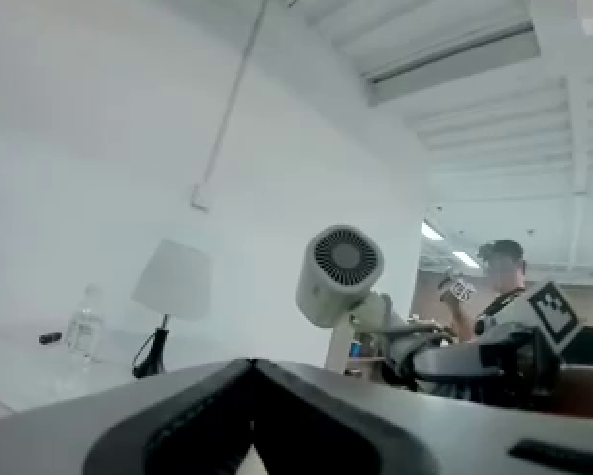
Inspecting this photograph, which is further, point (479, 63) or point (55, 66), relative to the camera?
point (479, 63)

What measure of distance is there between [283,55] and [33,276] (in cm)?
155.0

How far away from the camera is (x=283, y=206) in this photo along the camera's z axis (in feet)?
4.68

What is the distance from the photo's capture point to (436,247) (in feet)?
14.45

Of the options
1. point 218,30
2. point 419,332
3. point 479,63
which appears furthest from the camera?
point 479,63

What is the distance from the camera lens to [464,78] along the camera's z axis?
1508mm

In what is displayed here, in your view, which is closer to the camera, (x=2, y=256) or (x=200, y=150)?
(x=2, y=256)

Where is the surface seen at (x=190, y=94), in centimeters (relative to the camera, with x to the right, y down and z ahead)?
(-43.0, -60.2, 108.2)

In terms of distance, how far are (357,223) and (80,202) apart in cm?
150.1

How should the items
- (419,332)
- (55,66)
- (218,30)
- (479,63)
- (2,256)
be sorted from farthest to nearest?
(479,63) → (218,30) → (55,66) → (2,256) → (419,332)

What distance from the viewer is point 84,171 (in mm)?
827

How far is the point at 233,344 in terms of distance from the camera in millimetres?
1240

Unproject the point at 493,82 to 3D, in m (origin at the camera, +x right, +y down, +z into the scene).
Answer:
(1.368, -1.019, 1.690)

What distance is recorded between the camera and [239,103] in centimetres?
124.4

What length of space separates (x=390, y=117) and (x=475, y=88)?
2.164ft

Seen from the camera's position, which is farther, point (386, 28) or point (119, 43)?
point (386, 28)

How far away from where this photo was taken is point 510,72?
155.7 centimetres

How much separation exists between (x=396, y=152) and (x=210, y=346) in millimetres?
1899

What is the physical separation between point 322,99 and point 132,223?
1.27 m

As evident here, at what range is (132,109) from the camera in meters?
0.93

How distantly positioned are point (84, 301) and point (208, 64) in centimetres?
111.8

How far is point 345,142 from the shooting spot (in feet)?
5.77

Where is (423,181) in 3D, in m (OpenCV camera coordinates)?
(1.135, -0.487, 2.519)
